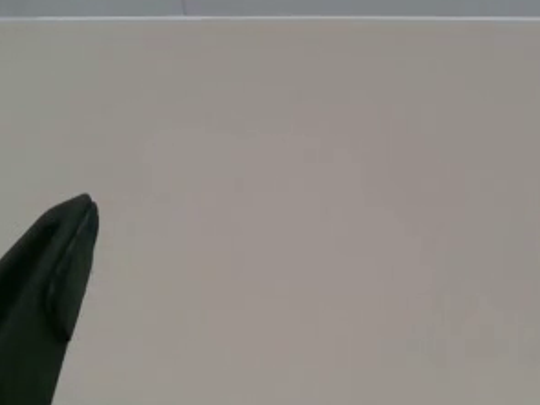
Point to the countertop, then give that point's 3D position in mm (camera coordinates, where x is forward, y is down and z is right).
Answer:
(326, 118), at (547, -76, 52)

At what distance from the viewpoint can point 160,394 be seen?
0.34 m

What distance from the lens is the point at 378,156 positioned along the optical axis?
19.67 inches

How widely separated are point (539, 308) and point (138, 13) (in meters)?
0.65

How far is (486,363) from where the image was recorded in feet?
1.13

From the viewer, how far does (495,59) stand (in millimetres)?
619

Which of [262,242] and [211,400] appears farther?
[262,242]

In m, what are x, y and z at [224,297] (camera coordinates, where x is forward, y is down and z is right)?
(0.394, 0.063, -0.030)

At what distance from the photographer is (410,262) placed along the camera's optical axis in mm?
409

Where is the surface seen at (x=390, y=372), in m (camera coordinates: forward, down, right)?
(0.344, 0.100, 0.071)

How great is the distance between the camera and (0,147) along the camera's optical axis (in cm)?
53.6

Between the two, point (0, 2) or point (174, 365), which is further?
point (0, 2)

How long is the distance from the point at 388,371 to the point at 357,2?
1.858 ft

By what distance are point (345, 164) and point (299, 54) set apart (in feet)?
0.63

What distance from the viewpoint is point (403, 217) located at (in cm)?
44.4

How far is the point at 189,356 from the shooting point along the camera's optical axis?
360 millimetres

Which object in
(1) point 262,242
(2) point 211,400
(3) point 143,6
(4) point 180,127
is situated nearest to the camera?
(2) point 211,400

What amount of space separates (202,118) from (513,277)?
30.4cm
